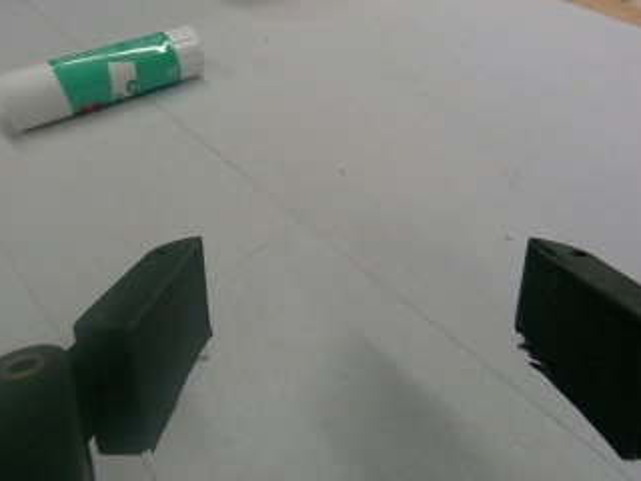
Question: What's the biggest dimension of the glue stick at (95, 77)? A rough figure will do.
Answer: close to 4 inches

